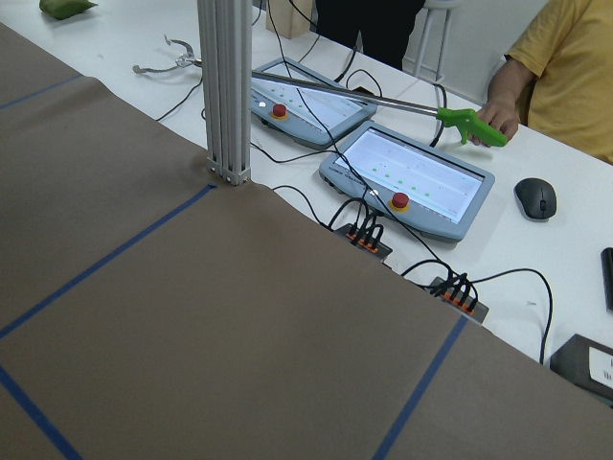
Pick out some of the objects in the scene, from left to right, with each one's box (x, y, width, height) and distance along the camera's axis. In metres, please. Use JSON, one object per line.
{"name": "aluminum extrusion post", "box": [197, 0, 55, 185], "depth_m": 0.509}
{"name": "black computer mouse", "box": [514, 177, 42, 43], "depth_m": 0.862}
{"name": "black box", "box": [550, 334, 63, 71], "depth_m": 0.596}

